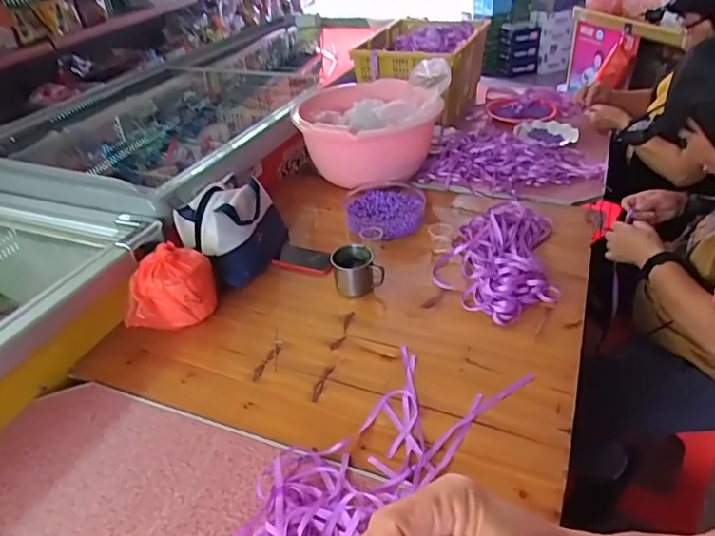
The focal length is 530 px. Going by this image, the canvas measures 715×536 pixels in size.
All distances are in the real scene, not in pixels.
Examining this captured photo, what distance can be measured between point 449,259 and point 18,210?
99.4 cm

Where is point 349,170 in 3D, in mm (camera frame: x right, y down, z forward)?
(-20, -245, 1333)

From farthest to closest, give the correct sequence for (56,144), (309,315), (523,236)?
1. (56,144)
2. (523,236)
3. (309,315)

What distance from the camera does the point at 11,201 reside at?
1.244 meters

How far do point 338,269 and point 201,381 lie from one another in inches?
12.50

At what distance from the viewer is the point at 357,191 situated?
1358 mm

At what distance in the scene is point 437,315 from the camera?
3.224 feet

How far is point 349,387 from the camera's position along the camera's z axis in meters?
0.864

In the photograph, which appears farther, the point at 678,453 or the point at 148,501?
the point at 678,453

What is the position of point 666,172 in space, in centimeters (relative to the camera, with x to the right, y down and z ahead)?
(82.5, -25.5, 141.7)

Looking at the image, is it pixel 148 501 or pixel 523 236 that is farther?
pixel 523 236

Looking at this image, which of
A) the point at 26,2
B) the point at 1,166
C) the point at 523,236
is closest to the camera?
the point at 523,236

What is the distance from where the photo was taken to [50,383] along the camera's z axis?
893 millimetres

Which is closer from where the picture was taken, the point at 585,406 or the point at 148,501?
the point at 148,501

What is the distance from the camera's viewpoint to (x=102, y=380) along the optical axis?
91.4 centimetres

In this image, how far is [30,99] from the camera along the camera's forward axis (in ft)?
8.058

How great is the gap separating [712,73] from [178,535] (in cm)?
101.2

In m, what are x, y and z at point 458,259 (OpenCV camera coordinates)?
(0.210, -0.017, 1.099)

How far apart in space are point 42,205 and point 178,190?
0.341 meters

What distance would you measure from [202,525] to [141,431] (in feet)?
0.647

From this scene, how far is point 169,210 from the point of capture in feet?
3.625

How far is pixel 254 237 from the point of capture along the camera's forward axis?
3.659ft

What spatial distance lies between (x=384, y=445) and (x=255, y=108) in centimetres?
167.4
